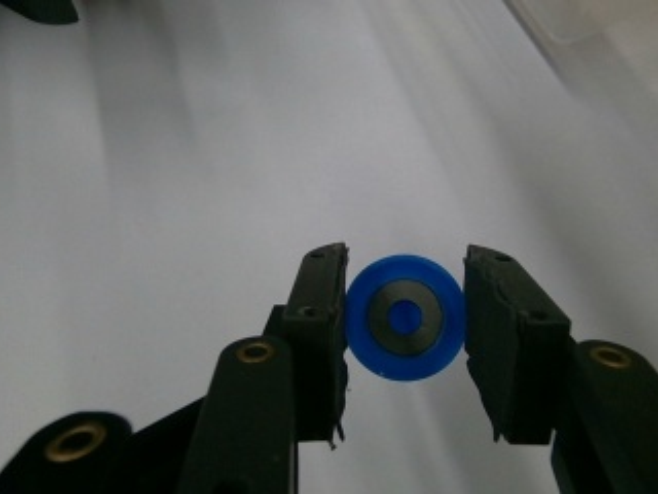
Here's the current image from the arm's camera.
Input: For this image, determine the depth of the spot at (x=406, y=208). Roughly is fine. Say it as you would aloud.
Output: One hundred eighty millimetres
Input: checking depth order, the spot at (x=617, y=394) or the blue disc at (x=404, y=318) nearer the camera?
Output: The spot at (x=617, y=394)
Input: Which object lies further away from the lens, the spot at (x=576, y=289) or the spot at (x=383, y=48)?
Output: The spot at (x=383, y=48)
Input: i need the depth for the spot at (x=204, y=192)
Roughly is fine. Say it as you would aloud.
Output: One hundred ninety-seven millimetres
